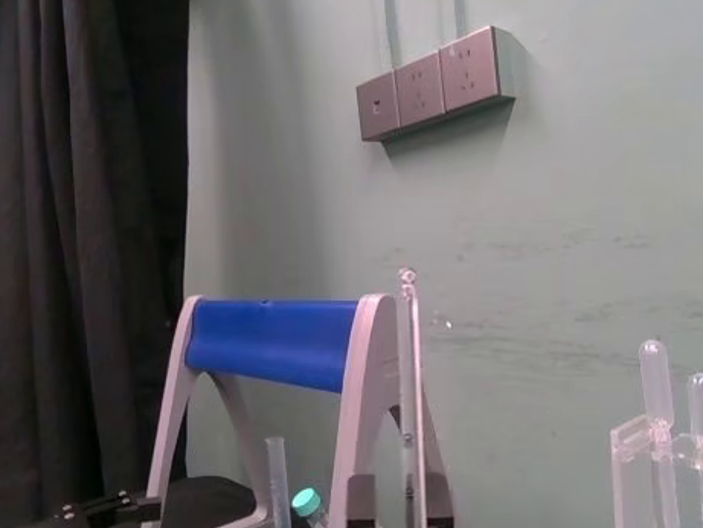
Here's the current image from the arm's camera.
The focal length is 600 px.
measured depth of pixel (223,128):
1.341 m
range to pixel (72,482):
1.009 m
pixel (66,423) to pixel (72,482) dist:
0.101 m
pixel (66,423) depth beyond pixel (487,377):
0.188 m
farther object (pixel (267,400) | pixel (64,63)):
pixel (267,400)
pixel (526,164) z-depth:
0.756 m
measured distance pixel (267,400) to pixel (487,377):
0.571 m
